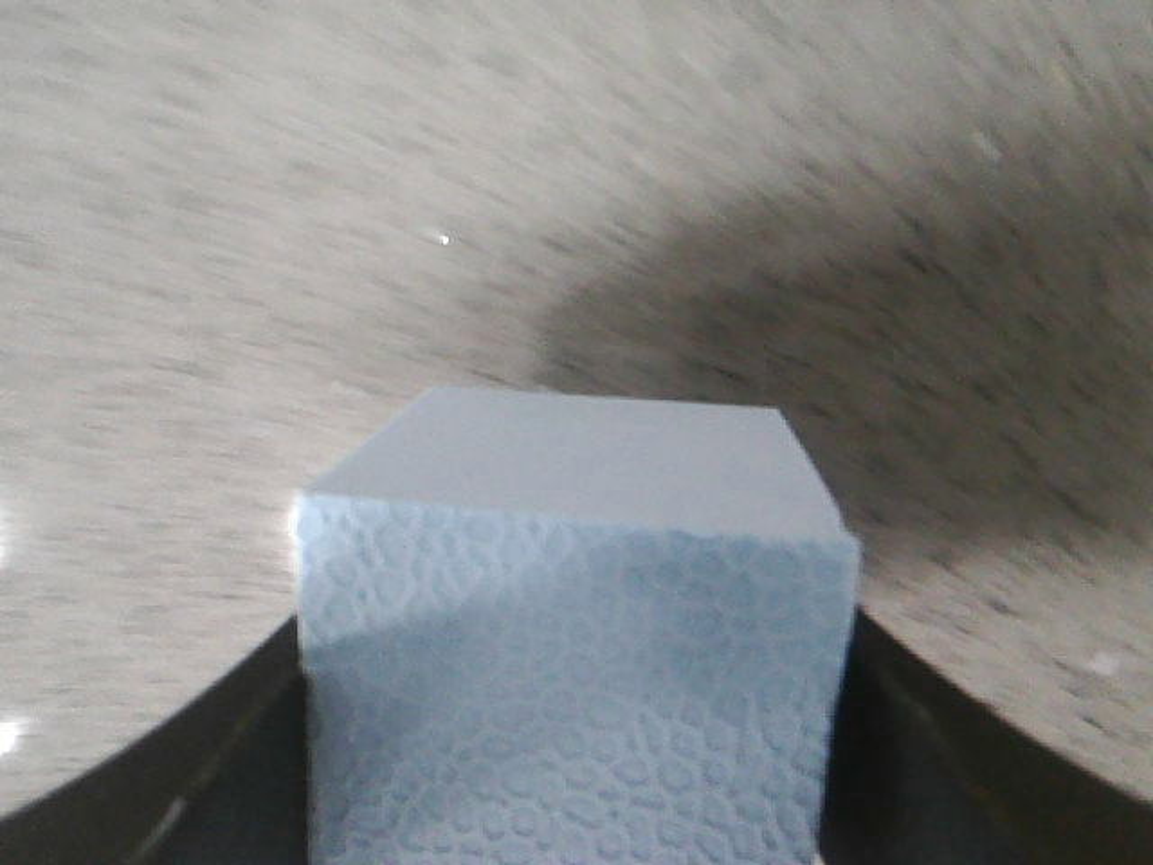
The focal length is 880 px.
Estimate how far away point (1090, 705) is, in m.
0.177
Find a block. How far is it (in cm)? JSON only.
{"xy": [579, 602], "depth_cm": 9.5}
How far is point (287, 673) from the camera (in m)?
0.092
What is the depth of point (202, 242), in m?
0.188
